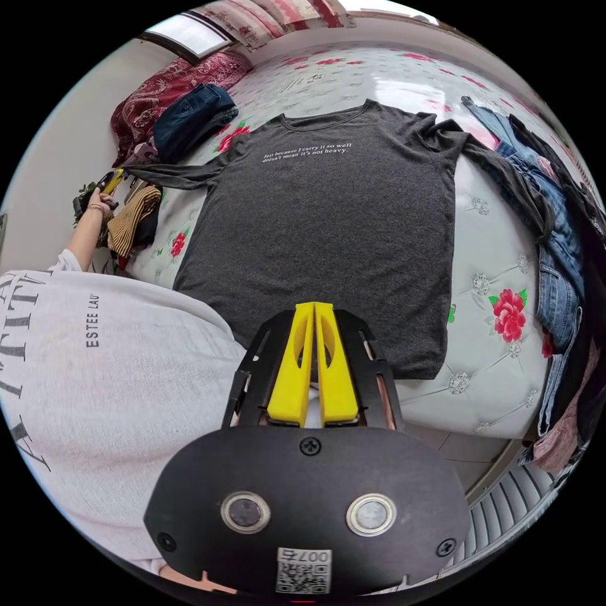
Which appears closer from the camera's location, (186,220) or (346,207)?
(346,207)

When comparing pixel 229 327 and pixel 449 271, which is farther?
pixel 229 327

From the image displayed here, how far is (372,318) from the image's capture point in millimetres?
226

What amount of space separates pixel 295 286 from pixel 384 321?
0.139m

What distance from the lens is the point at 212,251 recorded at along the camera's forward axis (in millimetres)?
350

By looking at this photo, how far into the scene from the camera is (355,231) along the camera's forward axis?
0.243 m

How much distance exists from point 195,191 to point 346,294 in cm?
57.0

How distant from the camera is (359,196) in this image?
0.241 meters

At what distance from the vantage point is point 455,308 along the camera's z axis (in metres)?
0.190

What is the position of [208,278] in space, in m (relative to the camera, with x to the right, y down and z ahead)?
(-0.203, -0.067, 0.344)

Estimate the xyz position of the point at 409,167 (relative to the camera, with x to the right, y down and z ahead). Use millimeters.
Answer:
(182, -244, 212)

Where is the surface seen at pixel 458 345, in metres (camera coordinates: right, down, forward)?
(0.211, 0.048, 0.184)

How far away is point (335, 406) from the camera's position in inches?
2.38

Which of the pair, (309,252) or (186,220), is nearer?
(309,252)

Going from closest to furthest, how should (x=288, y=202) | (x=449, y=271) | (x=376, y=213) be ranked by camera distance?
(x=449, y=271)
(x=376, y=213)
(x=288, y=202)

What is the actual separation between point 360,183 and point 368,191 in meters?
0.024

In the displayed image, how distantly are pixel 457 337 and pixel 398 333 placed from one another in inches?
3.50

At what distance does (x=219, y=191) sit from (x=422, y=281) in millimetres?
491

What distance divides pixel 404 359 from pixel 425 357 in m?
0.027

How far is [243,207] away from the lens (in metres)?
0.327

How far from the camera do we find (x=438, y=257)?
0.199 m

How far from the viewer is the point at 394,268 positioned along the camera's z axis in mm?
220

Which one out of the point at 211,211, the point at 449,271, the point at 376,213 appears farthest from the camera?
the point at 211,211
